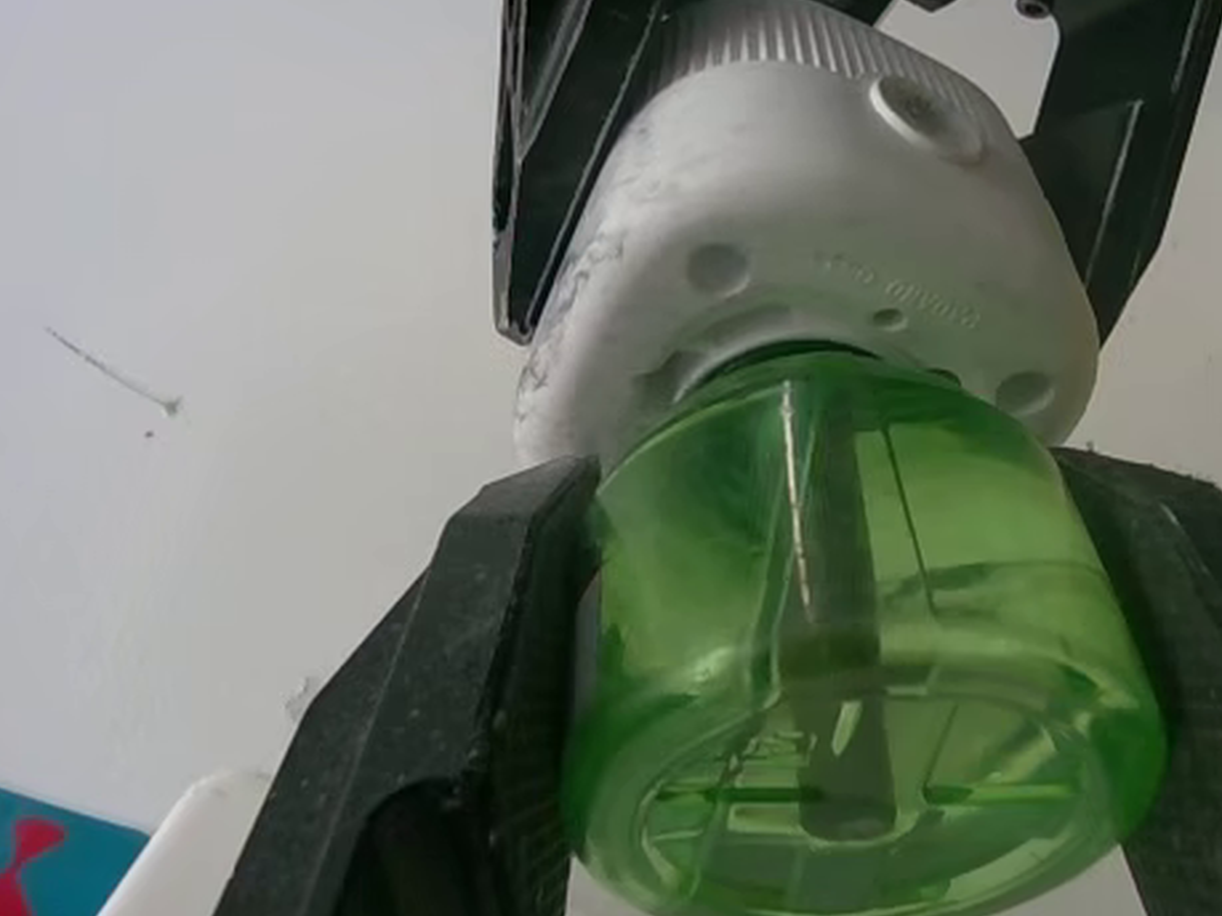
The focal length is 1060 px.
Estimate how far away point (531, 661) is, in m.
0.068
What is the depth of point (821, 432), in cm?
7.6
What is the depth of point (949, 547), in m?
0.070
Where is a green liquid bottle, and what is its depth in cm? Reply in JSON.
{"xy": [837, 640], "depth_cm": 6.4}
